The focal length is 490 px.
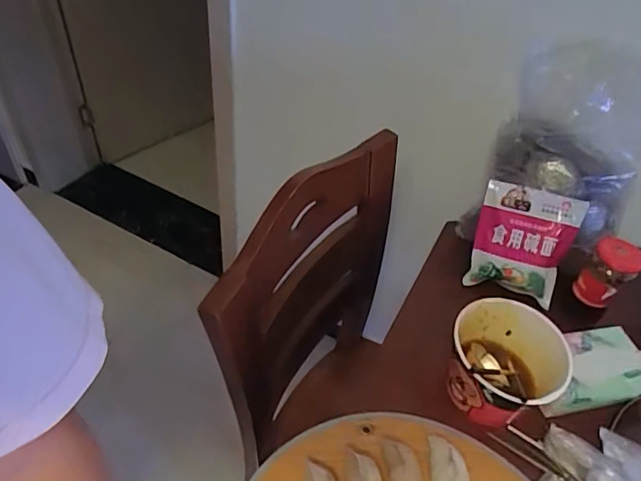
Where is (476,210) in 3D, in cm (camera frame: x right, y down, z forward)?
(27.1, -5.2, 85.1)

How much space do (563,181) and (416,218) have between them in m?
0.224

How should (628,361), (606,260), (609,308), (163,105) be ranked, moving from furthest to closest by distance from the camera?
(163,105), (609,308), (606,260), (628,361)

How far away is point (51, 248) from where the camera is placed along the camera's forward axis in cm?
28.9

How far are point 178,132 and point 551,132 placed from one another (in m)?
1.170

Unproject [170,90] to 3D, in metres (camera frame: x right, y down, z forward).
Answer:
(-0.469, -0.469, 1.531)

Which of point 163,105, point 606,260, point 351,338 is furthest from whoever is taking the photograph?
point 163,105

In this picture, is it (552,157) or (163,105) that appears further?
(163,105)

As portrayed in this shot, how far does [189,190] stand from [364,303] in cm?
91.7

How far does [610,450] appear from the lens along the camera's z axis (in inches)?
21.42

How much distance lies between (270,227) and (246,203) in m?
0.922

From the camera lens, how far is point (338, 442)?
0.602 m

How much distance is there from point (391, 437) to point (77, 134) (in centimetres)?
159.5

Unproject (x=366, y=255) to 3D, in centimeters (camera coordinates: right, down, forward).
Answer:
(8.1, 2.6, 86.4)

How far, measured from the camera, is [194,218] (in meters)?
1.663

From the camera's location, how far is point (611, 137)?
81.0 centimetres

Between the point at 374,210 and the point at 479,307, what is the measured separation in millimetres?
225

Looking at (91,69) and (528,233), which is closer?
(528,233)

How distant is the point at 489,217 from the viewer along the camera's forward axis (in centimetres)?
76.6

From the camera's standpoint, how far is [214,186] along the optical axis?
156.4 cm

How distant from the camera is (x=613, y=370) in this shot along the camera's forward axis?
62.1 cm

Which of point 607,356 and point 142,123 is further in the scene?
point 142,123

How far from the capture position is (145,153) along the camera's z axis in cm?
167.2
